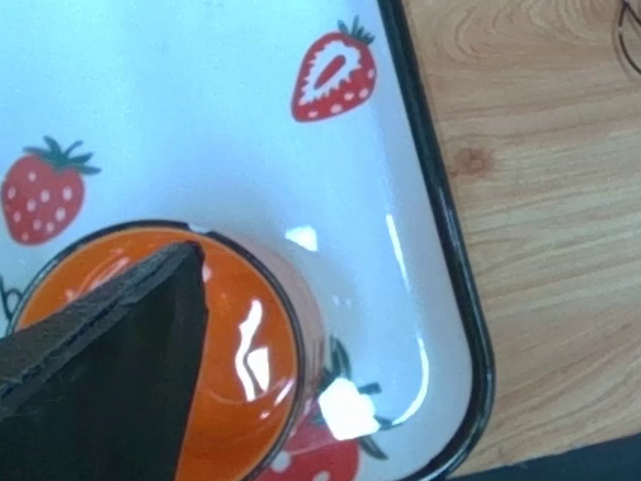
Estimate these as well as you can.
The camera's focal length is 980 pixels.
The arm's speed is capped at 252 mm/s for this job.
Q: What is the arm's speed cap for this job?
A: The arm's speed is capped at 252 mm/s.
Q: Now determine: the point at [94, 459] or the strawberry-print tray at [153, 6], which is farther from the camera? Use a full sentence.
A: Of the point at [94, 459] and the strawberry-print tray at [153, 6], the one farther from the camera is the strawberry-print tray at [153, 6].
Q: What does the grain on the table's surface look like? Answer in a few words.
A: Light brown wood grain
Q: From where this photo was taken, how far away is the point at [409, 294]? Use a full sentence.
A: Along the camera's viewing axis, the point at [409, 294] is 14.7 inches out.
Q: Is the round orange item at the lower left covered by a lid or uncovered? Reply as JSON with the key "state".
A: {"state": "uncovered"}
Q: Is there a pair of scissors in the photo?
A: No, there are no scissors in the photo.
